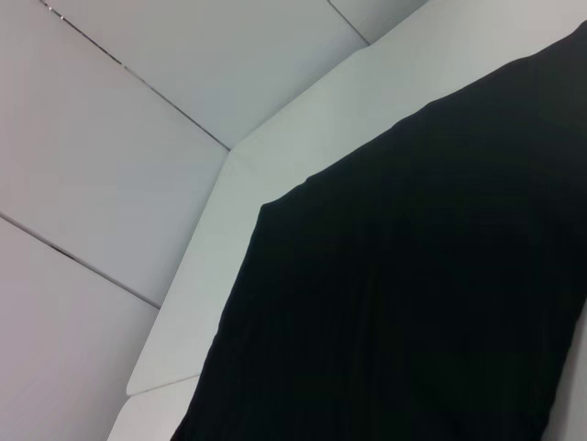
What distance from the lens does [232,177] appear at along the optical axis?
3.812ft

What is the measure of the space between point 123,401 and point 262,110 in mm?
630

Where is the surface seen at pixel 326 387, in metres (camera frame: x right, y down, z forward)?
(0.026, 0.154, 0.520)

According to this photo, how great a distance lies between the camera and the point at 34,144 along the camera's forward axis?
1.013 meters

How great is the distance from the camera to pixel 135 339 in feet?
3.371

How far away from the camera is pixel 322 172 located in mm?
808

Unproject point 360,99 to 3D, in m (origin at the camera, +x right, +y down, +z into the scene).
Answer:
(0.095, -0.189, 0.859)

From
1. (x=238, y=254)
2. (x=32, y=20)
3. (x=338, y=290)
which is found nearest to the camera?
(x=338, y=290)

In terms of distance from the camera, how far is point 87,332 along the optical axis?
97.8cm

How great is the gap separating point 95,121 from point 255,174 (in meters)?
0.339

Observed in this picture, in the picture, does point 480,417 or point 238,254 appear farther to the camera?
point 238,254

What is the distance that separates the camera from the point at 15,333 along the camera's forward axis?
90.1 cm

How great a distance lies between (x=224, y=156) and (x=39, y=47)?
0.429m

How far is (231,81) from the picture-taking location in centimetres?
113.8

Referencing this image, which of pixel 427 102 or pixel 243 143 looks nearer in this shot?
pixel 427 102

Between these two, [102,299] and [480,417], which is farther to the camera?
[102,299]

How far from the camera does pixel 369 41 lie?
3.283 ft

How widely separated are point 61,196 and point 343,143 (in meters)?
0.543

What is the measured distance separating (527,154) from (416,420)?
0.246 metres

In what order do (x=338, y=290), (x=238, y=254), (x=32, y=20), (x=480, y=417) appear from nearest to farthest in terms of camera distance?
(x=480, y=417)
(x=338, y=290)
(x=238, y=254)
(x=32, y=20)

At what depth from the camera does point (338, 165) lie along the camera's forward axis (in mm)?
776

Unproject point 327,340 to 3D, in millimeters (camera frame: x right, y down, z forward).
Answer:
(29, 119, 561)

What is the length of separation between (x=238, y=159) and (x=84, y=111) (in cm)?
31.7
